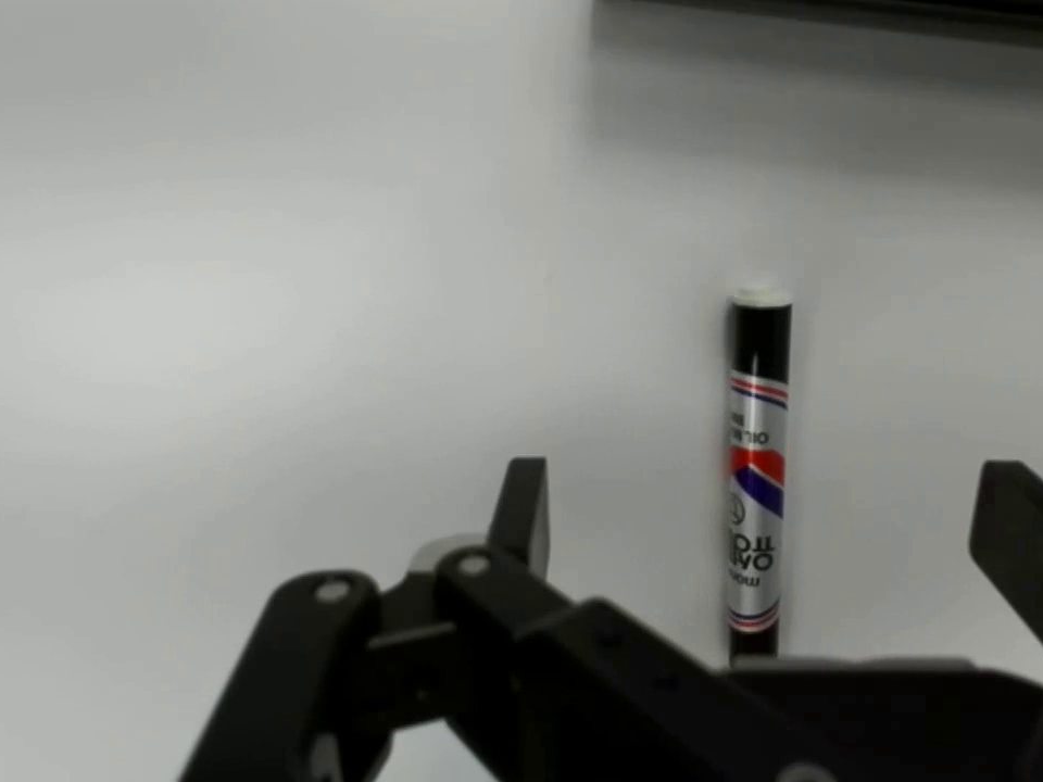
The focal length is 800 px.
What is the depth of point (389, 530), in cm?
24.0
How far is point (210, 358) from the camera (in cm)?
22.4
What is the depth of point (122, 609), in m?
0.245
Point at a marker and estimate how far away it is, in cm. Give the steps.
Location: (765, 302)
Opposite edges: (729, 474), (784, 476)
Size in pixels = √((784 - 729)² + (476 - 474)²) = 55 px
Actual size ≈ 1.6 cm
Depth = focal length × actual size / size in pixels = 800 × 1.6 / 55 = 23.3 cm
